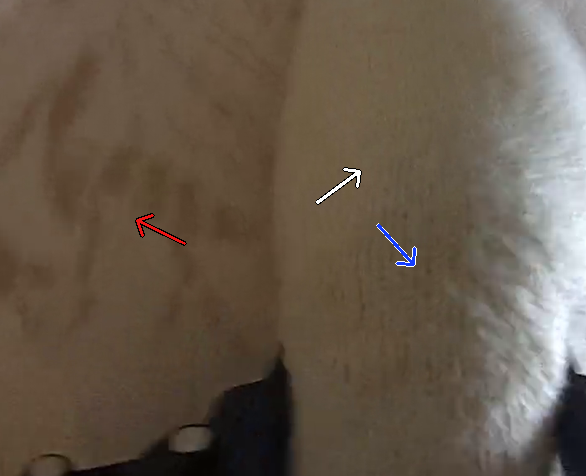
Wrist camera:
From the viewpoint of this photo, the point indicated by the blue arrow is 0.108m away.
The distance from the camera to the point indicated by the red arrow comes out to 0.126m.
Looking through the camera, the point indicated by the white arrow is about 0.125m away.
